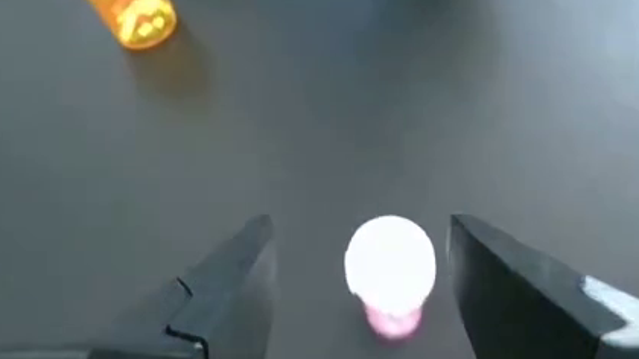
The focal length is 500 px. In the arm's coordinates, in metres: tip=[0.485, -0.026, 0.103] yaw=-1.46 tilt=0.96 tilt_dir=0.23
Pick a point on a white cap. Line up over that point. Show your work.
White cap: at (387, 271)
Spot straight below the gripper: (387, 301)
Gap right in the picture ≈ 0.000 m
Gap up in the picture ≈ 0.008 m
Picture right, in the arm's axes = (cos(yaw), sin(yaw)) = (cos(-1.46), sin(-1.46)) = (0.111, -0.994)
Picture up, in the arm's axes = (-sin(yaw), cos(yaw)) = (0.994, 0.111)
Move = gap right · picture right + gap up · picture up = 0.000 · (0.111, -0.994) + 0.008 · (0.994, 0.111) = (0.008, 0.001) m
Goal = tip + move = (0.485, -0.026) + (0.008, 0.001) = (0.493, -0.025) m
Distance to move = √(0.008² + 0.001²) = 0.008 m
Lined up to begin with (within 0.02 m)? 0.008 < 0.02, so yes
